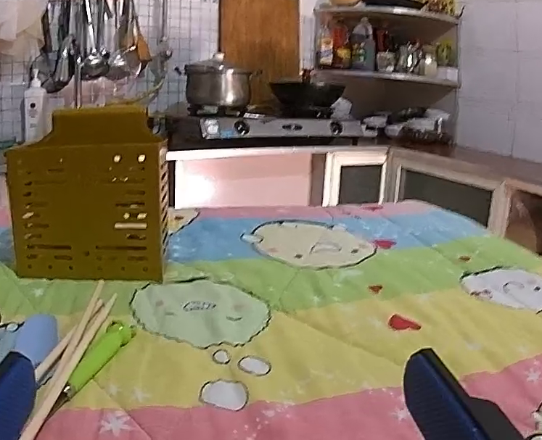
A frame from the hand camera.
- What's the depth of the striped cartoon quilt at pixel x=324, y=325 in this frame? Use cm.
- 34.3 centimetres.
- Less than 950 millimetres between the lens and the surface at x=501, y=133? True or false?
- False.
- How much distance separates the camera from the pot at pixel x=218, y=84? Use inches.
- 59.9 inches.
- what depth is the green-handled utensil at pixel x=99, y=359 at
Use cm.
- 27.5 centimetres.
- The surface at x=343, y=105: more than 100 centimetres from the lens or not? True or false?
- True.
